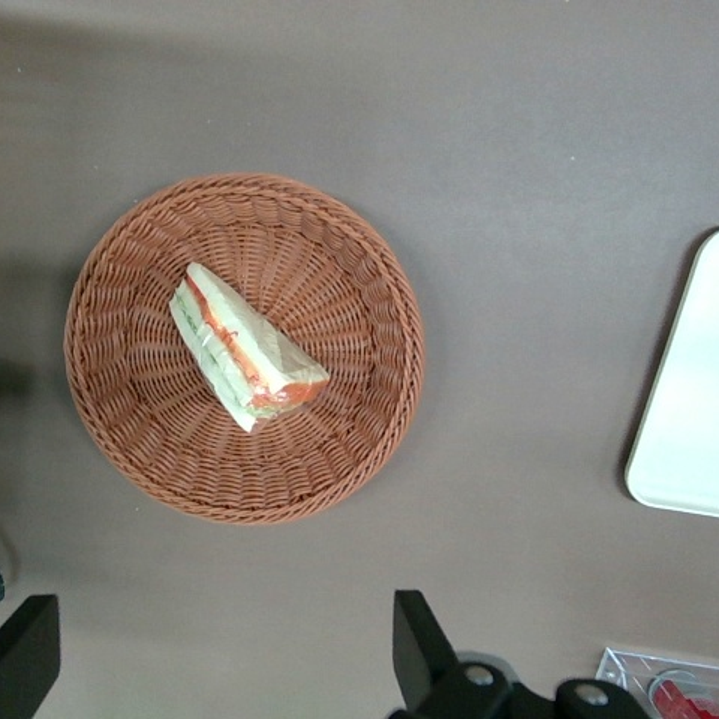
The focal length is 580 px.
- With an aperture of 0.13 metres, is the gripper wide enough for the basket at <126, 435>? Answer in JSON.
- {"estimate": false}
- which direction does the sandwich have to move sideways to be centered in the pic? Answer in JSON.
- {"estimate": "right"}
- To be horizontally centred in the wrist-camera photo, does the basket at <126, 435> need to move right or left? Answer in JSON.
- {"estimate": "right"}
